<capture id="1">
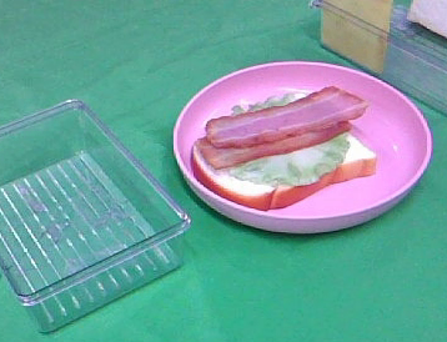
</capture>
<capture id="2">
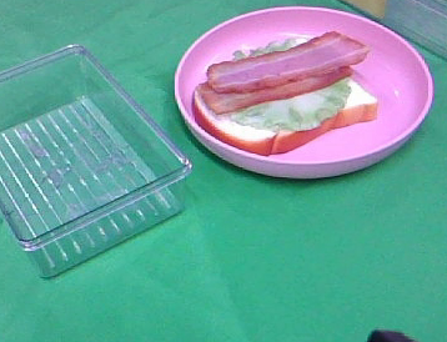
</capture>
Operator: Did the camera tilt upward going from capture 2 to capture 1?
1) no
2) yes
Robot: 2
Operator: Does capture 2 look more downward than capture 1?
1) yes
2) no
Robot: 1
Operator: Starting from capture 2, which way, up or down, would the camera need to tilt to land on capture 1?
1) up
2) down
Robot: 1
